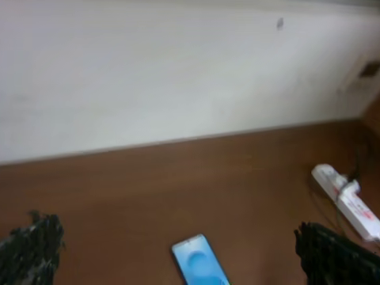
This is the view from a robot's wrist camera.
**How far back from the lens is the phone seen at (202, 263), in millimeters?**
It's about 487 millimeters away.

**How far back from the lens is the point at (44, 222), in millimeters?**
It's about 88 millimeters away.

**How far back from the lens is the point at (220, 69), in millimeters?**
It's about 604 millimeters away.

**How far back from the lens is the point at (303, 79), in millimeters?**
It's about 737 millimeters away.

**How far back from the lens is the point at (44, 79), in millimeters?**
It's about 473 millimeters away.

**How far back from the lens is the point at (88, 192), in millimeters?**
It's about 556 millimeters away.

